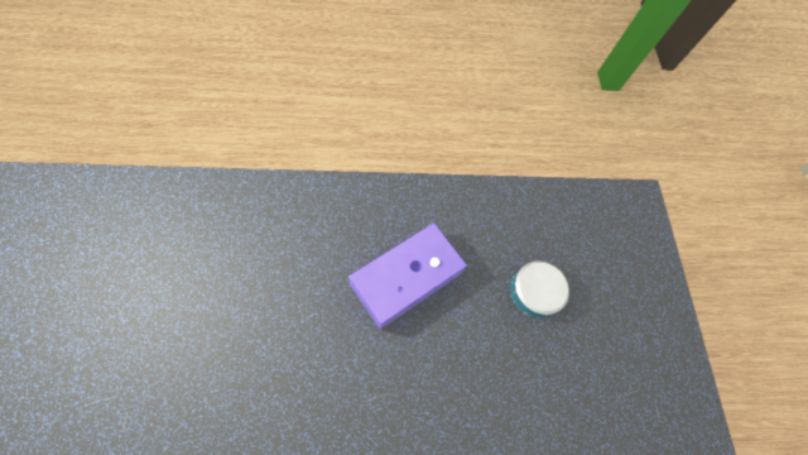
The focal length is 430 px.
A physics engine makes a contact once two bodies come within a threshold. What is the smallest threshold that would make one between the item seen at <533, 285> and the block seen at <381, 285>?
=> 8.2 centimeters.
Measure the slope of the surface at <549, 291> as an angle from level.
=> 0°.
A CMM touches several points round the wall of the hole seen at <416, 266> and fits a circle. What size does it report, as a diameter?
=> 1.9 centimeters.
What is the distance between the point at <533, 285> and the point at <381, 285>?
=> 23.5 centimeters.
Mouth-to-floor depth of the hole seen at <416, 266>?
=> 1.4 centimeters.
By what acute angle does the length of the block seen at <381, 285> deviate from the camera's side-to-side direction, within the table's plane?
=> 35°.
